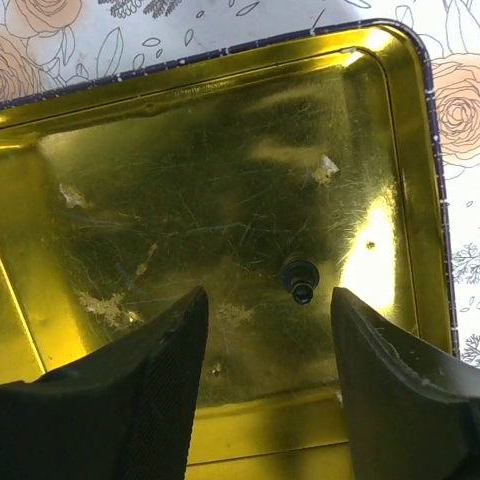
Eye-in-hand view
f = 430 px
The lateral move that lines the hand up with the gold tin near (145, 180) is fifty millimetres to the left.
Depth-wise, along the approach, the gold tin near (145, 180) lies in front of the fingers by forty-seven millimetres.
